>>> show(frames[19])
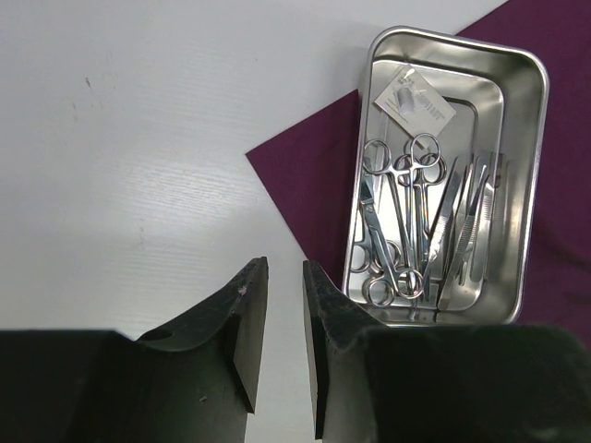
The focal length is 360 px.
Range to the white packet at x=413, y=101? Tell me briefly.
Depth: 32.4cm.

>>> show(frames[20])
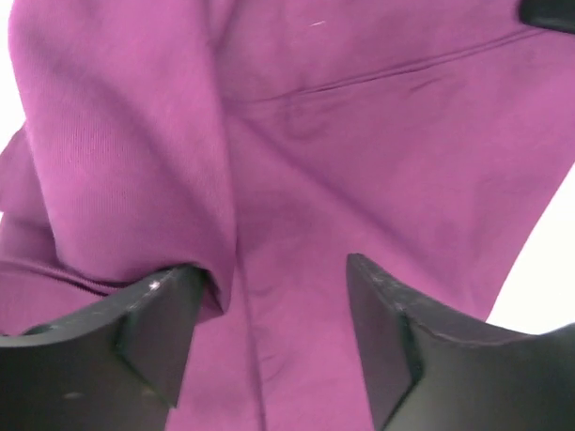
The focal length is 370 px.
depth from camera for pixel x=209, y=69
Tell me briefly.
18.4cm.

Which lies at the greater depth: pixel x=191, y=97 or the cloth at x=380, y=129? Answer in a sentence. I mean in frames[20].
The cloth at x=380, y=129 is further.

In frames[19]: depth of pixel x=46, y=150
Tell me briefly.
Somewhere near 28.7cm.

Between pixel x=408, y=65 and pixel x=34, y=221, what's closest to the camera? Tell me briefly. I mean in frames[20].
Pixel x=34, y=221, by the look of it.

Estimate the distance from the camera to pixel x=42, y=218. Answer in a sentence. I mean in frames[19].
It's 28.8cm away.

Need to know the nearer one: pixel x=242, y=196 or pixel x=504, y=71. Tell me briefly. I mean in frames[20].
Looks like pixel x=242, y=196.

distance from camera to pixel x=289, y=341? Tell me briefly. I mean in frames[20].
Approximately 22.0cm.

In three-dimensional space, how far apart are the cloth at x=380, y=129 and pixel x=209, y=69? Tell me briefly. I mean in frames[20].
About 11.7cm apart.

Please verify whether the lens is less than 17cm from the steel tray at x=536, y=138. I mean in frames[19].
nope

